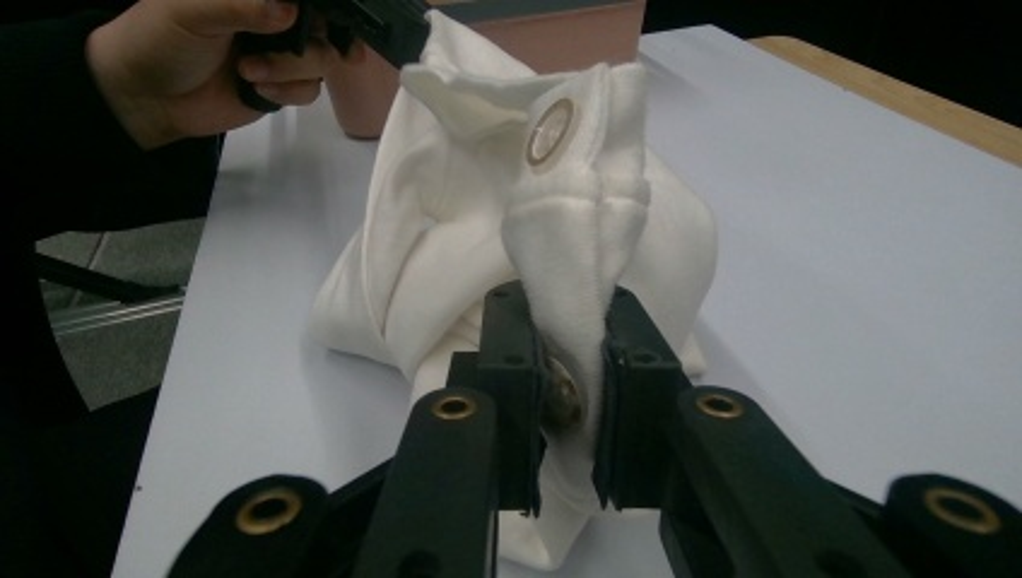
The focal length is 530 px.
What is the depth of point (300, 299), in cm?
26.9
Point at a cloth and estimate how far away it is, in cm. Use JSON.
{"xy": [488, 210], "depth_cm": 15.7}
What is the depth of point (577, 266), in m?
0.09
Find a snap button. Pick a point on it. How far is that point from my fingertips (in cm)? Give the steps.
Where the fingertips would meet: at (551, 319), depth ≈ 11.2 cm
Snap button: at (548, 136), depth ≈ 10.0 cm
Forward = object depth − fingertip depth = 10.0 − 11.2 = -1.2 cm
Right of the fingertips ≈ -0.2 cm
Down from the fingertips ≈ -3.6 cm
Total distance = √(forward² + right² + down²) = √((-1.2)² + (-0.2)² + (-3.6)²) = 3.8 cm
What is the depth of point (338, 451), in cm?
20.1
